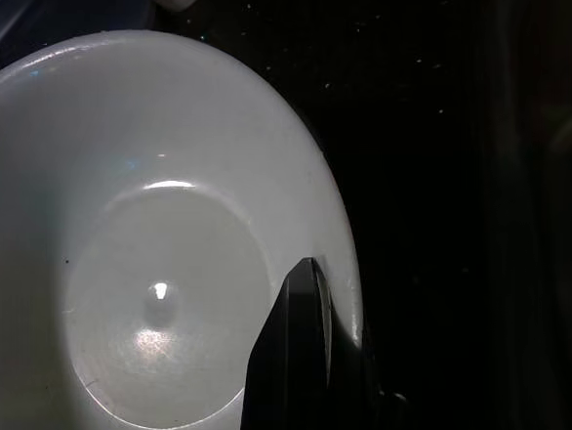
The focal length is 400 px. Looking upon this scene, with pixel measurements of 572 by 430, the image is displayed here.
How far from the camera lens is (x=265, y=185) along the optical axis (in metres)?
0.125

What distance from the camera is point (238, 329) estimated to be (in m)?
0.131

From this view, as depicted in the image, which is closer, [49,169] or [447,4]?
[49,169]

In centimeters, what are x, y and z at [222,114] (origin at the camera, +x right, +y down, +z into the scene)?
(-2.0, -3.1, 12.2)

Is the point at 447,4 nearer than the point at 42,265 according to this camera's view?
No

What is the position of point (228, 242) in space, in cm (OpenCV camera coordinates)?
(-2.0, 1.0, 13.9)

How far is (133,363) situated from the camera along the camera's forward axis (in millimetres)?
141

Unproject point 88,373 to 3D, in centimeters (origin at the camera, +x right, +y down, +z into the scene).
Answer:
(-7.3, 5.8, 14.5)

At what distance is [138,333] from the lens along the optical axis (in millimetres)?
144

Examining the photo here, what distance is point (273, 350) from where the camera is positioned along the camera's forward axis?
0.251 feet

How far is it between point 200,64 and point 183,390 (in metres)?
0.105

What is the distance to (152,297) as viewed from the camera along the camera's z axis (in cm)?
14.4

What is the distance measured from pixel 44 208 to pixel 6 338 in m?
0.048

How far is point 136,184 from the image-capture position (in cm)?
15.1

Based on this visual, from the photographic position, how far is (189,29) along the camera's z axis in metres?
0.332

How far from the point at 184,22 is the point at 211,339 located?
299 millimetres

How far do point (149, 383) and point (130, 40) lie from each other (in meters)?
0.113

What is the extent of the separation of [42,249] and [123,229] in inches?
1.25

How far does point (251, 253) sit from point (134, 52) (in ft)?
0.241

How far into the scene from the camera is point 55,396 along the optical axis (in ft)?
0.460
